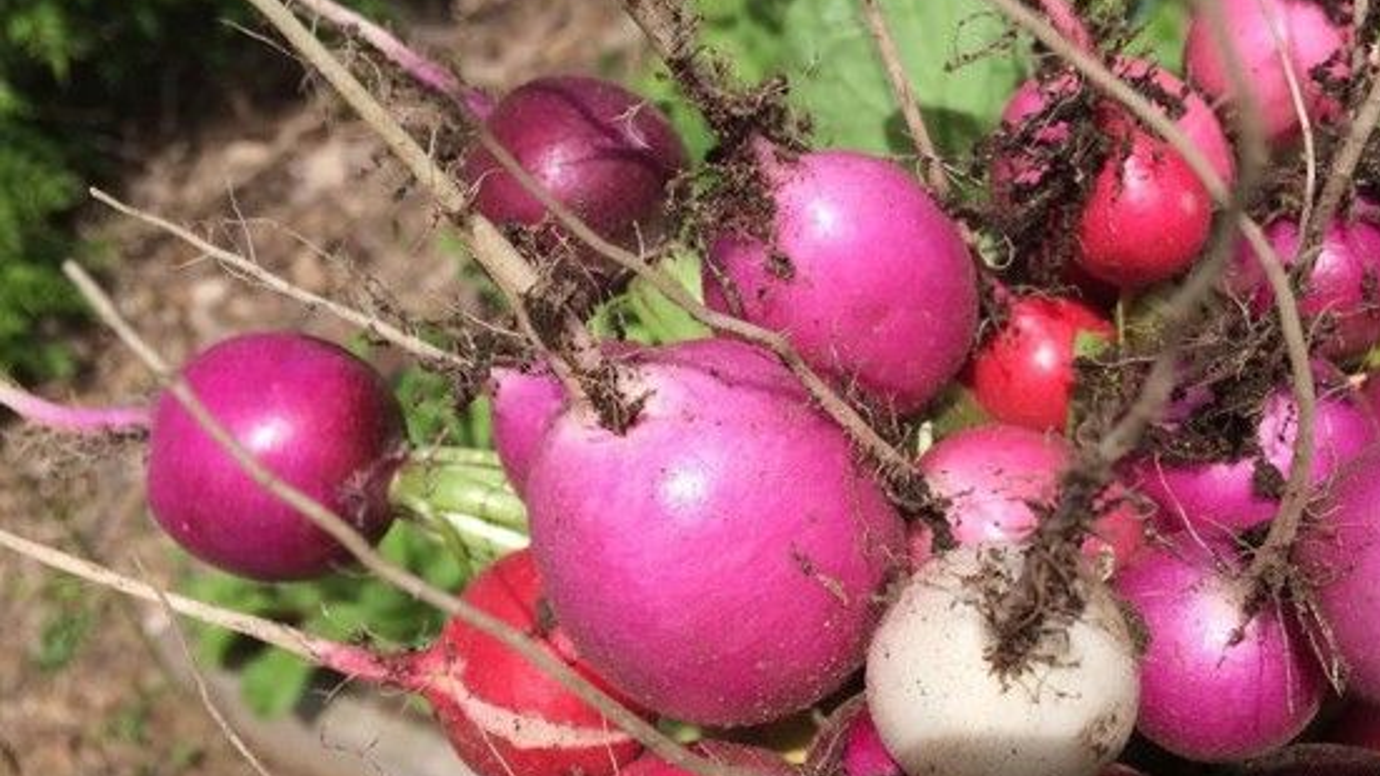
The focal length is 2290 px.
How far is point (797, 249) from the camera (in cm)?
27.6
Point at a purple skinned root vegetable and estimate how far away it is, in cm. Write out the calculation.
Pixel: (712, 536)
Edges: (622, 361), (807, 702)
Size in pixels = sqrt((807 - 622)**2 + (702 - 361)**2) = 388 px
Physical size ~ 4.4 cm
Depth = focal length * physical size / size in pixels = 2290 * 4.4 / 388 = 26.0 cm
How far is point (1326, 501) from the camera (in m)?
0.257
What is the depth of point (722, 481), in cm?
25.6
